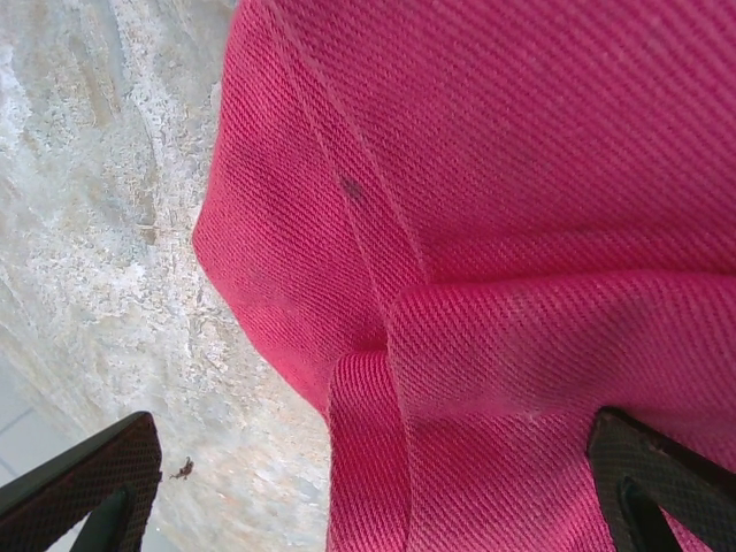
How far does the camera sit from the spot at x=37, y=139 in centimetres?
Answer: 14.3 cm
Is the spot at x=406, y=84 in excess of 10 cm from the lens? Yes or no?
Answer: no
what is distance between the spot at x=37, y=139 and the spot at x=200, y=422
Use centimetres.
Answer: 13.3 cm
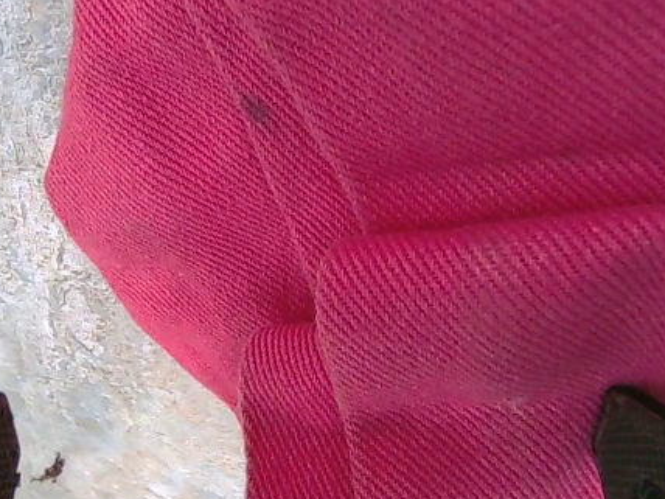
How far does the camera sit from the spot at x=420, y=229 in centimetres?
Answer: 9.0 cm
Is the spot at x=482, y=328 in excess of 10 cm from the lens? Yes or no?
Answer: no
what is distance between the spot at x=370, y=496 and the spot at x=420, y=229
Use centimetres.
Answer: 4.2 cm
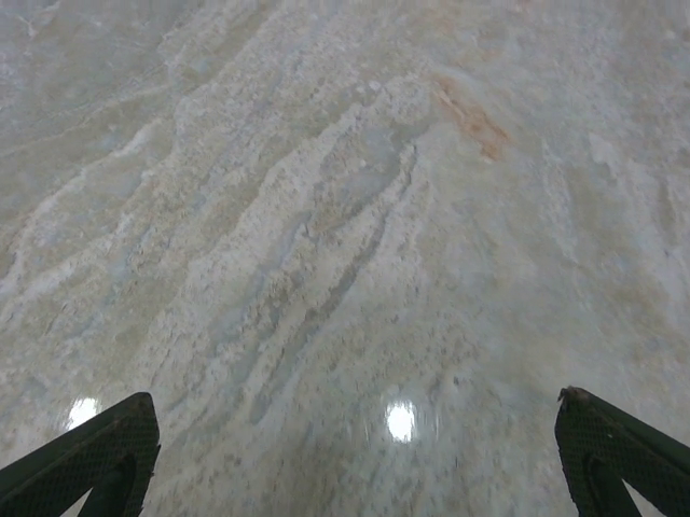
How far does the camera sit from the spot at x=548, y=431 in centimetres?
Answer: 14.1 cm
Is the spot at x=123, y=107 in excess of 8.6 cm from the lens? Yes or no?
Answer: yes
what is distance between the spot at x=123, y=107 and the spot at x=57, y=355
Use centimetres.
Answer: 11.5 cm
